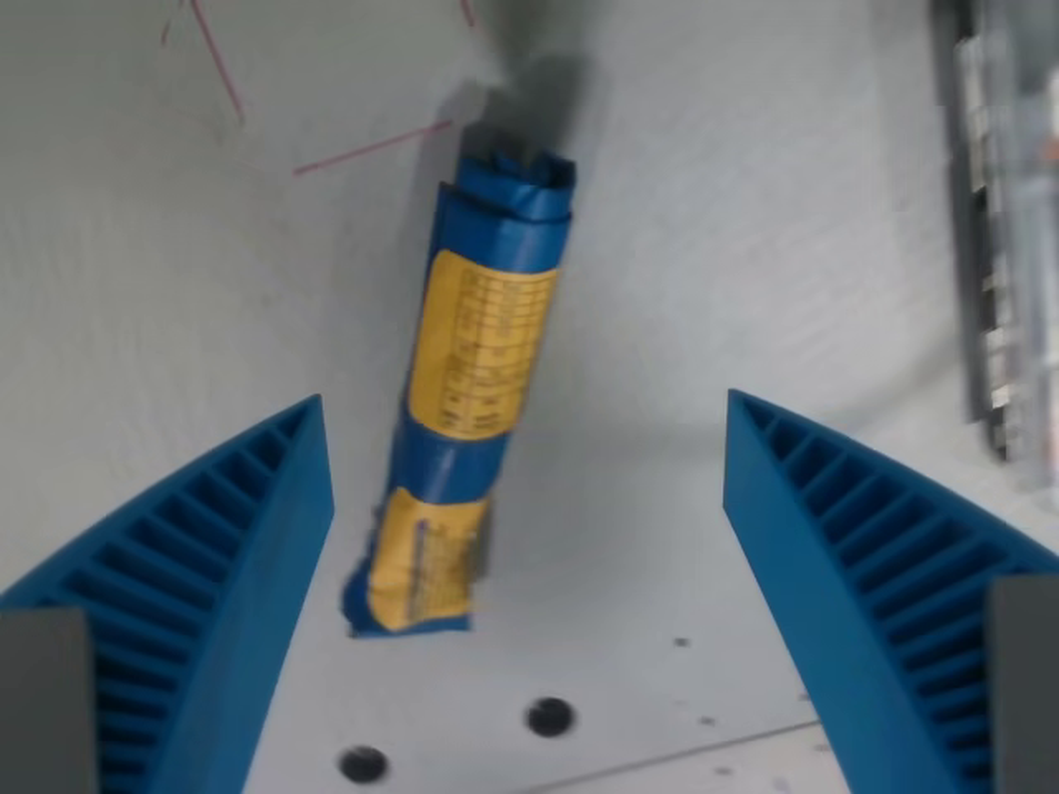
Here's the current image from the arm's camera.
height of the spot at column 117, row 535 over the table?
~18.1 cm
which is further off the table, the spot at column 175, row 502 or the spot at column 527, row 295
The spot at column 175, row 502
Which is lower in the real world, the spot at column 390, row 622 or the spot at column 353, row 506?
The spot at column 353, row 506
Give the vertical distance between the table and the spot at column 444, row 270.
~2.9 cm
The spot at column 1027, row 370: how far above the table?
~1.5 cm
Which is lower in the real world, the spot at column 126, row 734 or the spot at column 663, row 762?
The spot at column 663, row 762
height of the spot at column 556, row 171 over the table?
~1.9 cm
